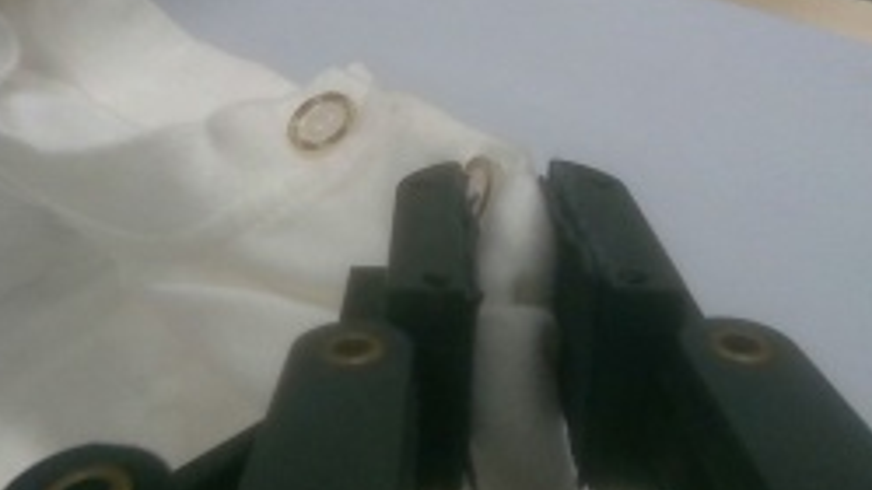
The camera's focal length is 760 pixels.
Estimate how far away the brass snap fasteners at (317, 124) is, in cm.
14.4
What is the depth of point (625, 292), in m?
0.076
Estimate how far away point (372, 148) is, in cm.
13.7
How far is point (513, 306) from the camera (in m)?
0.093
